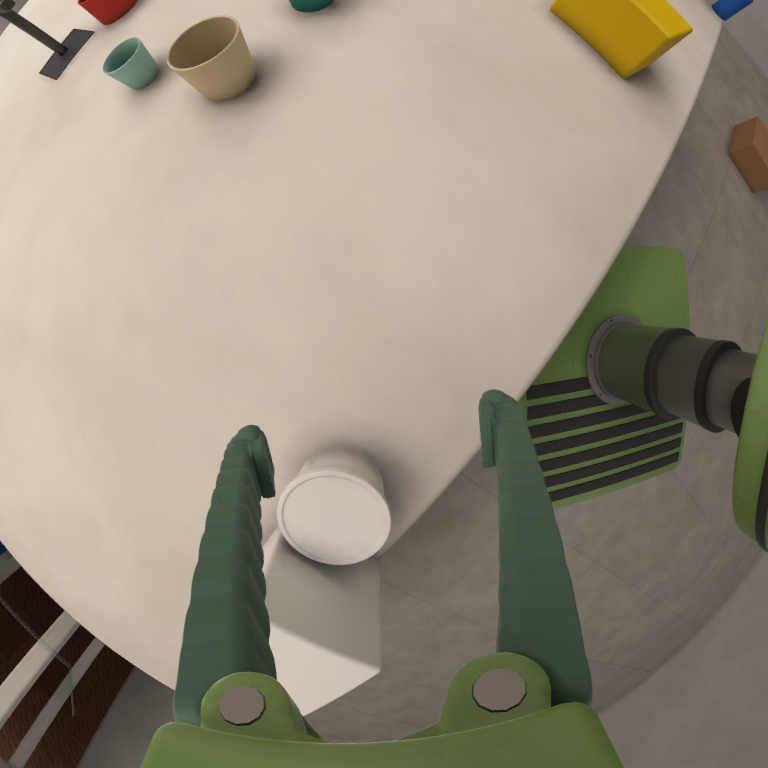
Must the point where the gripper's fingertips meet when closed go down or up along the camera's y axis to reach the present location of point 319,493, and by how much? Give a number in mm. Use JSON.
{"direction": "down", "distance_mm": 69}

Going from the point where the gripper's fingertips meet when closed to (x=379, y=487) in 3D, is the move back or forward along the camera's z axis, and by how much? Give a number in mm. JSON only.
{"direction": "forward", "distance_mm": 115}

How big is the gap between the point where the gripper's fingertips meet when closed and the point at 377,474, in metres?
0.155

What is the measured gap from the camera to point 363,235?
34.6 centimetres

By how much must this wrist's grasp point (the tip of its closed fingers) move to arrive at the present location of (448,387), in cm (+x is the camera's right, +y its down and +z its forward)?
(7.8, -3.1, 14.8)

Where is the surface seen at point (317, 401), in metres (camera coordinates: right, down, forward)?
(-0.073, 0.019, 0.380)

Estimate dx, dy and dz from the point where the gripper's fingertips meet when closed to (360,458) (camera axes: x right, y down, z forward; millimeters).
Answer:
(-19, 46, 142)

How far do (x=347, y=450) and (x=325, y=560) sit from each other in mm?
124

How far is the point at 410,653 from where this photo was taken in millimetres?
1458

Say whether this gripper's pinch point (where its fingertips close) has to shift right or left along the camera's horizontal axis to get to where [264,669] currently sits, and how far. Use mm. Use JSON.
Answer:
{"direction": "left", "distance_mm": 23}

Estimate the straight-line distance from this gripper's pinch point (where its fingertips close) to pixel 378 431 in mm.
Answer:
158

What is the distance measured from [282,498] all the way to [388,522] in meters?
0.106

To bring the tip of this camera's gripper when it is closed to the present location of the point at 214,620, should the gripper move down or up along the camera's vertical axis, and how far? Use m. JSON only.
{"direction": "down", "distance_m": 0.023}

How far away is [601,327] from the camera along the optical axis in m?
0.617

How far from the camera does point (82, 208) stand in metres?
0.322

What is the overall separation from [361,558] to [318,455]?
0.121 m

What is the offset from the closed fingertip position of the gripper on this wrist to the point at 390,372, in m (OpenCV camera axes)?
(0.014, -0.048, 0.144)

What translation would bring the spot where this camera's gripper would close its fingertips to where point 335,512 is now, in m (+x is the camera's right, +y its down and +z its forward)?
(-0.040, 0.090, 0.091)

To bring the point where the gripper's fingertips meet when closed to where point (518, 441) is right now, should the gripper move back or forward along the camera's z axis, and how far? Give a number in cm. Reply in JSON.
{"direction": "back", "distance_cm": 7.8}

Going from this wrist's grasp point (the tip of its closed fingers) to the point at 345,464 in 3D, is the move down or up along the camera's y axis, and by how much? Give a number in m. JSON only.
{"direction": "down", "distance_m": 0.045}
